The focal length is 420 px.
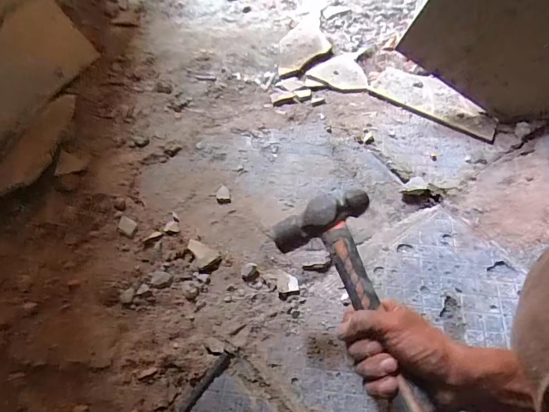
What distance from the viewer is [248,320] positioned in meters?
0.56

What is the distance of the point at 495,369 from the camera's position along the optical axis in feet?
1.13

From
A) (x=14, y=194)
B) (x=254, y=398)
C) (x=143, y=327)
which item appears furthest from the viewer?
(x=14, y=194)

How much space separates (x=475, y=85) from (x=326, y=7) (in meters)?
0.47

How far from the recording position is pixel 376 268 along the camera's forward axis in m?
0.62

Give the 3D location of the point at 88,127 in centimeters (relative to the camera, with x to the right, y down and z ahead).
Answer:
(-34.9, -14.6, 80.5)

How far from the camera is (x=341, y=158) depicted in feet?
2.49

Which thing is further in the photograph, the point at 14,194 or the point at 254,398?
the point at 14,194

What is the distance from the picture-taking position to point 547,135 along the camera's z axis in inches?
29.91

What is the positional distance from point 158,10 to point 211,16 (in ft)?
0.46

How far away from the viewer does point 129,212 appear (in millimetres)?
690

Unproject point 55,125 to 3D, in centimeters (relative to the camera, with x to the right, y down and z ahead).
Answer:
(-39.5, -14.3, 77.5)

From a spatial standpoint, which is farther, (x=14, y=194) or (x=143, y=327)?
(x=14, y=194)

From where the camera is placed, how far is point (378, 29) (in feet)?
3.35

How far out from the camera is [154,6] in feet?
3.66

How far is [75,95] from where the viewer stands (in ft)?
2.75

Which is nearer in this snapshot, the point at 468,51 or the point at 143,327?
the point at 143,327

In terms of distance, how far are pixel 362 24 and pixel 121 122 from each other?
60.6cm

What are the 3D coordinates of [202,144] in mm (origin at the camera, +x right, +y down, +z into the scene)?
(-133, -113, 792)

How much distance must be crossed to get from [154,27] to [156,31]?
0.01 m

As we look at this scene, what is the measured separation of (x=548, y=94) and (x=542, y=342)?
2.478 feet

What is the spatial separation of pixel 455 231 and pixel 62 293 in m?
0.60

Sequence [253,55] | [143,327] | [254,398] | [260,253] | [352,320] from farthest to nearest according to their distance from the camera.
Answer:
[253,55] > [260,253] > [143,327] > [254,398] > [352,320]
